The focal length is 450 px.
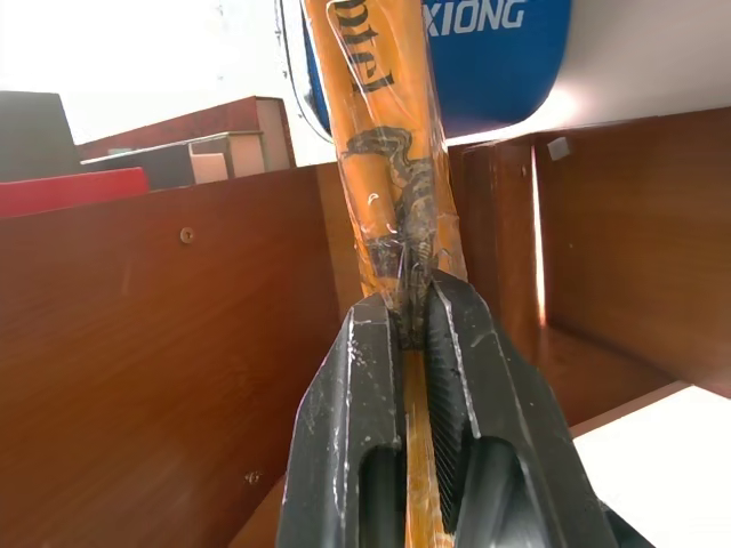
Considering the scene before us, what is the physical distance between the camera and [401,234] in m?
0.088

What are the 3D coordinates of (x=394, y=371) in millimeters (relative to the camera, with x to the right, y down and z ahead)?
(4, 15, 69)

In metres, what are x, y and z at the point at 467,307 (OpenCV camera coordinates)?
(0.018, 0.006, 0.079)

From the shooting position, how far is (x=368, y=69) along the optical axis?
0.289 feet

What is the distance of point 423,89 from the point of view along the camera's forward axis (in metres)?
0.090

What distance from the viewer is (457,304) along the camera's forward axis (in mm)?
80

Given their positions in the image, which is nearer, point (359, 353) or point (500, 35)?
point (359, 353)

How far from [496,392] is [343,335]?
0.028 metres

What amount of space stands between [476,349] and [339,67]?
0.202 ft

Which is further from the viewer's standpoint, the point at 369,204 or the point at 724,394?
the point at 724,394

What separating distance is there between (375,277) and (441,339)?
20 mm

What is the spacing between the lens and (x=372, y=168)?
0.090 meters

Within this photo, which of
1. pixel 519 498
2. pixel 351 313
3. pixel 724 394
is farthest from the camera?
pixel 724 394

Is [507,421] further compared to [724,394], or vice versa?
[724,394]

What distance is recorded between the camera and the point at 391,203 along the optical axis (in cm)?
8.9

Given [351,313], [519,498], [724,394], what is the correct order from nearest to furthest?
1. [519,498]
2. [351,313]
3. [724,394]

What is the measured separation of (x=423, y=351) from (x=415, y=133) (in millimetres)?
43

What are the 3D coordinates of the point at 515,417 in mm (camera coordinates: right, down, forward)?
(20, 19, 61)

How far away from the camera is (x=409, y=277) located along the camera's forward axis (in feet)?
0.288

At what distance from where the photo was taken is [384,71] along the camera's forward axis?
8.8 cm

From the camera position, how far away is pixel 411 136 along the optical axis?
0.292 ft

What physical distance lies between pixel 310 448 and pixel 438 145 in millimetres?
63
